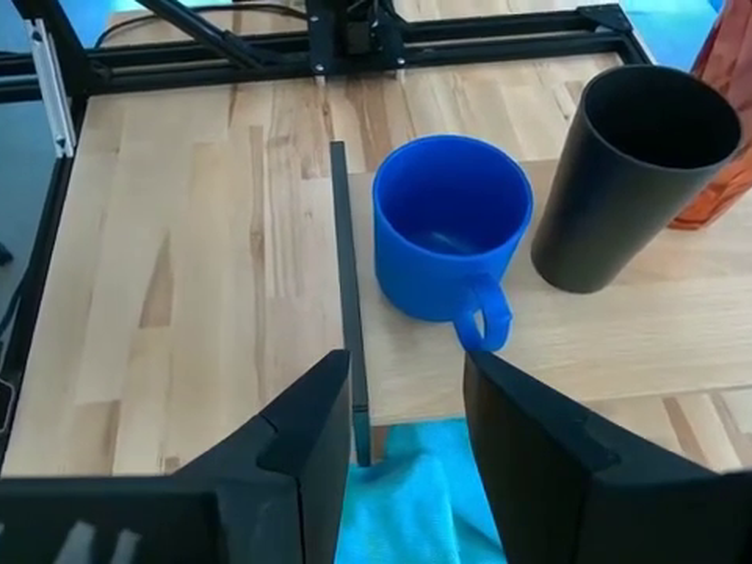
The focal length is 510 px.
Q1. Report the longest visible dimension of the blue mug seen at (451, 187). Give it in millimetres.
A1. 112 millimetres

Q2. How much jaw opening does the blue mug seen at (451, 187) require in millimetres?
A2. 74 millimetres

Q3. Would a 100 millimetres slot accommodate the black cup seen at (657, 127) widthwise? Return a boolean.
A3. True

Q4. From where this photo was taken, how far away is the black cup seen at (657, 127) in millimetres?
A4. 282 millimetres

